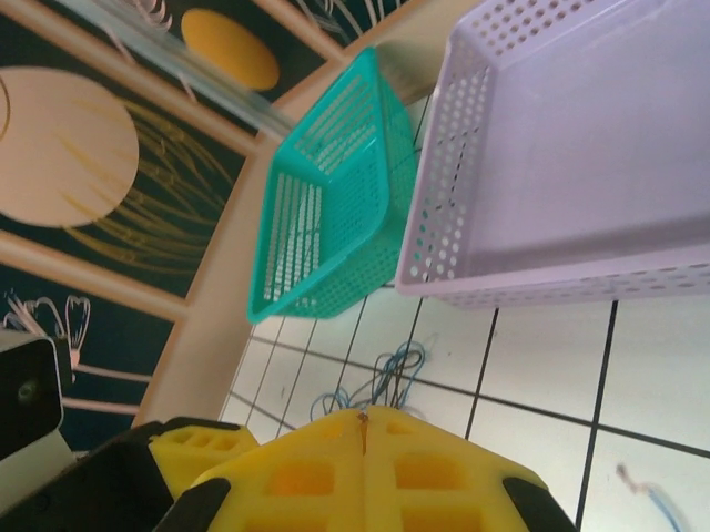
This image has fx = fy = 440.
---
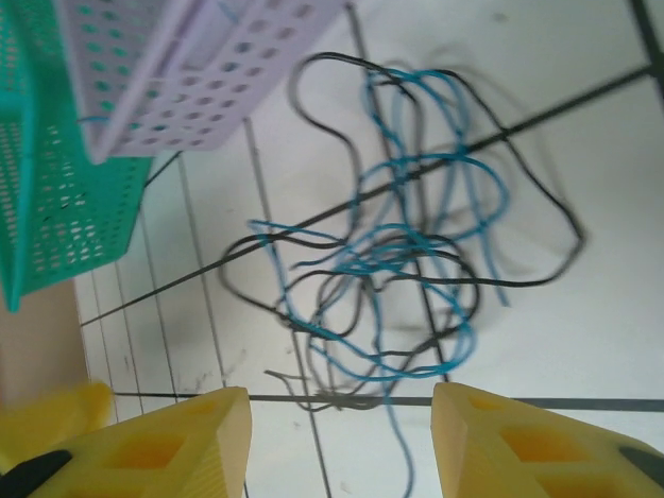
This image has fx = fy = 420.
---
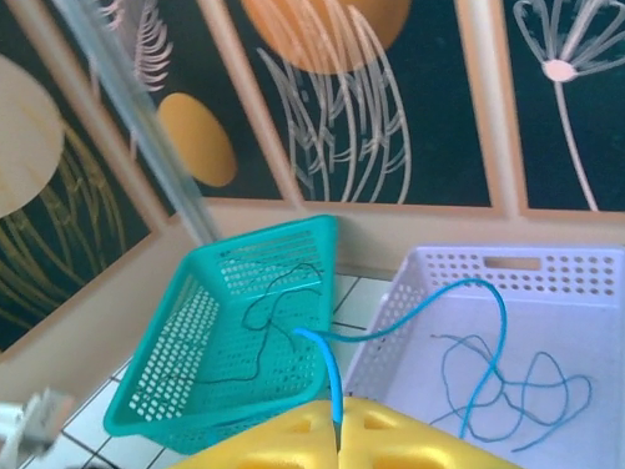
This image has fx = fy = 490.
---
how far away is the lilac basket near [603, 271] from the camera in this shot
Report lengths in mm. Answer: 538 millimeters
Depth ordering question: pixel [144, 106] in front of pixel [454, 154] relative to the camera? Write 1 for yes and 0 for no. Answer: 0
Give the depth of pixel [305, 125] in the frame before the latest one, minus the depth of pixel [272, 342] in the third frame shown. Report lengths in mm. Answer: -481 millimeters
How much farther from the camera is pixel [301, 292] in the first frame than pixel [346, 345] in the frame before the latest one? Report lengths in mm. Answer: 250 millimeters
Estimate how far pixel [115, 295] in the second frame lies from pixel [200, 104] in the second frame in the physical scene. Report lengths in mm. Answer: 345 millimeters
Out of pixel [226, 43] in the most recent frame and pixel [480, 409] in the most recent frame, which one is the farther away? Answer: pixel [226, 43] in the most recent frame
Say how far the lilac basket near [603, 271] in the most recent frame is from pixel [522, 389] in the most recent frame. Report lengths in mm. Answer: 163 millimeters
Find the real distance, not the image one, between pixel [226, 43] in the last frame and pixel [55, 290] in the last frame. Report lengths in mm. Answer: 471 millimeters
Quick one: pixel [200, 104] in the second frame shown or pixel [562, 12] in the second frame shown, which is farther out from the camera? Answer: pixel [200, 104] in the second frame shown
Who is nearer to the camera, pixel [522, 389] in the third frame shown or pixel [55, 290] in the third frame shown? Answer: pixel [522, 389] in the third frame shown
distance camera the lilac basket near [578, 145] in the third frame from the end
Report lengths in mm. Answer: 392 millimeters
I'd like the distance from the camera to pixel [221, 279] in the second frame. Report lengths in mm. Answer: 313 millimeters
